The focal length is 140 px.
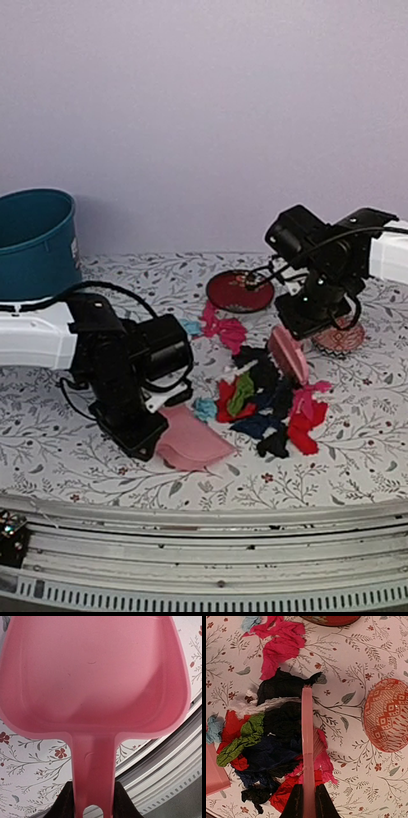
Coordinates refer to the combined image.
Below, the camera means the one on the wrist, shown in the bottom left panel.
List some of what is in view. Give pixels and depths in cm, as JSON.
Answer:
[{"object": "pink dustpan", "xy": [90, 679], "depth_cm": 11.1}]

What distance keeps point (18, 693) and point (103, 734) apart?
0.246 ft

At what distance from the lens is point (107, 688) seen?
0.370 feet

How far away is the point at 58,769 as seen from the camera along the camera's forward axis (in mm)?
178

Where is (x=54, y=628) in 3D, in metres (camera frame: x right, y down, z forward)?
(-0.040, -0.078, 0.105)

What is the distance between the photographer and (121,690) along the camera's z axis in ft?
0.37

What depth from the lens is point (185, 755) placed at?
19.7cm

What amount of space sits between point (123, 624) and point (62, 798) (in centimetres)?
14.0

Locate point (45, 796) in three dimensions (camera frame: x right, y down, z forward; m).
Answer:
(-0.090, 0.133, 0.201)

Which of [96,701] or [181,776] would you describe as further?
[181,776]

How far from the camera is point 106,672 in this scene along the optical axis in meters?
0.11

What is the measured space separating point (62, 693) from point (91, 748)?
5.6 cm

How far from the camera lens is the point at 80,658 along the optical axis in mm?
110

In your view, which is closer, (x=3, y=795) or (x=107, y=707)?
(x=107, y=707)

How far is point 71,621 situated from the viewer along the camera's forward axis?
0.11m

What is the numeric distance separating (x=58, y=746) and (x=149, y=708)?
0.11 meters

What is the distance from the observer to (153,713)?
0.367 feet

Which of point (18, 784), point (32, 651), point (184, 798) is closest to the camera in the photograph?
point (32, 651)
